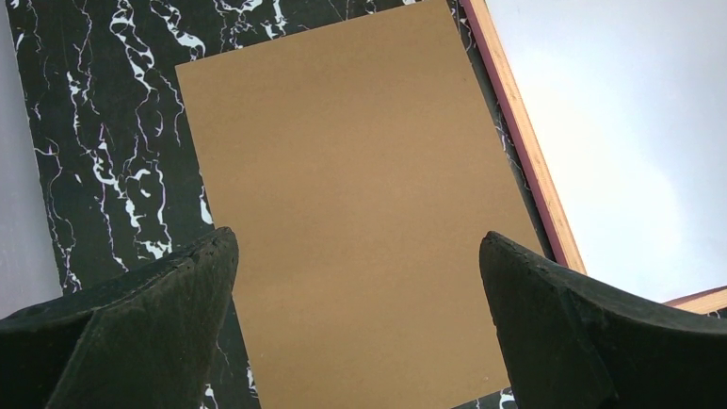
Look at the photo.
[request] In the approach direction, what's the distance between the fingertips and the brown backing board at <710, 301>? Round it.
[reply] 3 inches.
[request] Is the brown backing board at <710, 301> left or right of the robot hand?
[reply] Right.
